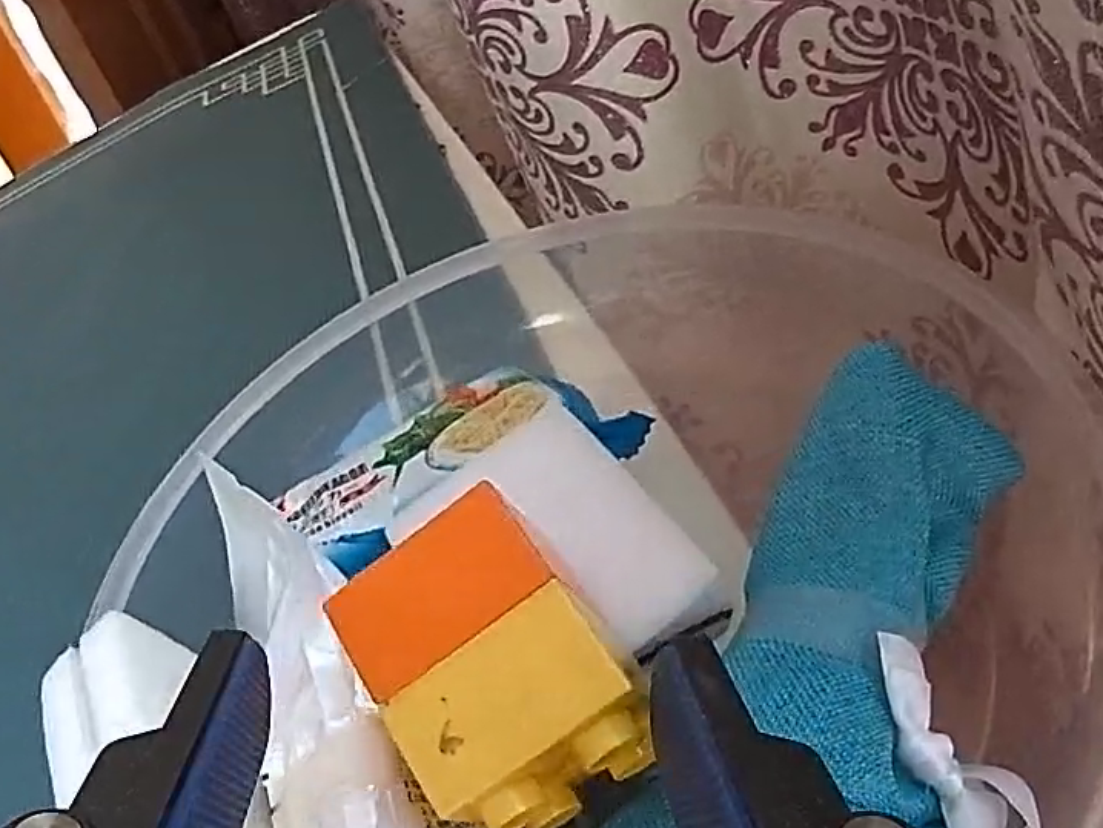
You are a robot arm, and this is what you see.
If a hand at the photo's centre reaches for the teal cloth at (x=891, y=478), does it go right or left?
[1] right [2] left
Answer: [1] right
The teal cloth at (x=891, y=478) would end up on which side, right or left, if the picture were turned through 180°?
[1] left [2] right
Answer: [1] left
